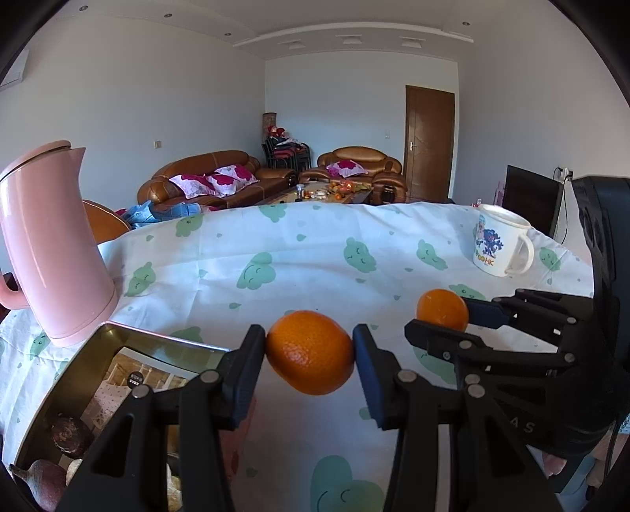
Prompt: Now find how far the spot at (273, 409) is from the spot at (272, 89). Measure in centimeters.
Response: 496.7 cm.

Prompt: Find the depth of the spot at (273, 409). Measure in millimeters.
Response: 151 mm.

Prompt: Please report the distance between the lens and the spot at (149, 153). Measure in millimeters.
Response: 2009 mm.

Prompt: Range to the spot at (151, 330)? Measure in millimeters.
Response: 210 mm.

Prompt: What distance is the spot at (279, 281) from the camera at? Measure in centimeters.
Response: 29.2 cm.

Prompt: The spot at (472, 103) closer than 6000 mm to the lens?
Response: Yes.

